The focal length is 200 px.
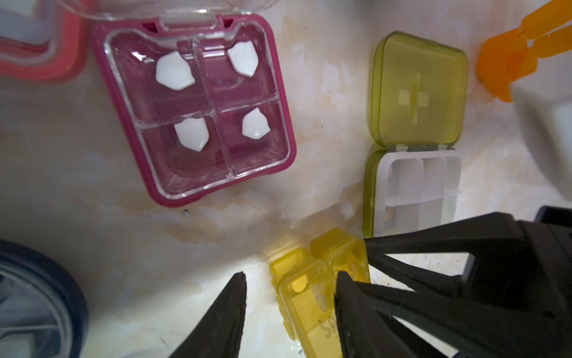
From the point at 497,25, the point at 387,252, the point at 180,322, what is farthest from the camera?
the point at 497,25

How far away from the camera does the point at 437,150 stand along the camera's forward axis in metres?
0.161

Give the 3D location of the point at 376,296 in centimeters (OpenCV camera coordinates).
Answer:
(4.6, 5.9, 10.2)

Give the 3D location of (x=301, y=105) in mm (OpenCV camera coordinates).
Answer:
(8, -38, 118)

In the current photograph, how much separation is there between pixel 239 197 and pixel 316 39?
96mm

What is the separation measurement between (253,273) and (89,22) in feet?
0.412

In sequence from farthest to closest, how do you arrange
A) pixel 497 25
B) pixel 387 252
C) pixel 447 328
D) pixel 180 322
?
pixel 497 25 → pixel 387 252 → pixel 180 322 → pixel 447 328

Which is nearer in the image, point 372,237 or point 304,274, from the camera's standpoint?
point 304,274

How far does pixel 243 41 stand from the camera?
0.090 m

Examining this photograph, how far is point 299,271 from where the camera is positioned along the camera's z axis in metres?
0.111

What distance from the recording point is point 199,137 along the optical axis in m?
0.089

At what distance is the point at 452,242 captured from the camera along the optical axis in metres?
0.108

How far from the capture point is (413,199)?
15.0cm

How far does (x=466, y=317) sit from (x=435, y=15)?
0.191 metres

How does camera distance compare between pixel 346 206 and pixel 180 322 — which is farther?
pixel 346 206

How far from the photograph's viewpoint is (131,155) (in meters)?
0.087

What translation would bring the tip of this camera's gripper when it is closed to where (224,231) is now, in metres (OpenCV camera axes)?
(-0.034, -0.021, 0.013)

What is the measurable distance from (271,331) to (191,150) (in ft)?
0.383

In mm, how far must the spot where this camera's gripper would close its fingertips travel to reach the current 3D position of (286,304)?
21

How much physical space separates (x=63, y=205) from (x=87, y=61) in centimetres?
5.4

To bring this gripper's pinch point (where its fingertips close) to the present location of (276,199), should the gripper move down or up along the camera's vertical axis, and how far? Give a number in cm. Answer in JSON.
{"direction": "up", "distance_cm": 3.6}

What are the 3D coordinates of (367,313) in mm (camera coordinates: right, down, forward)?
(28, 45, 69)

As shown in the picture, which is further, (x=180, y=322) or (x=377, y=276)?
(x=377, y=276)

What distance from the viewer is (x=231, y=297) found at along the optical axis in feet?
0.254

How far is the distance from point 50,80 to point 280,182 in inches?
3.85

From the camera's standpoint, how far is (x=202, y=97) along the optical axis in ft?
0.290

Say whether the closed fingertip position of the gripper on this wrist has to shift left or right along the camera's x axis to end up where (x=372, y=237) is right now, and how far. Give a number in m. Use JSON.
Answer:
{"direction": "right", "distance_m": 0.062}
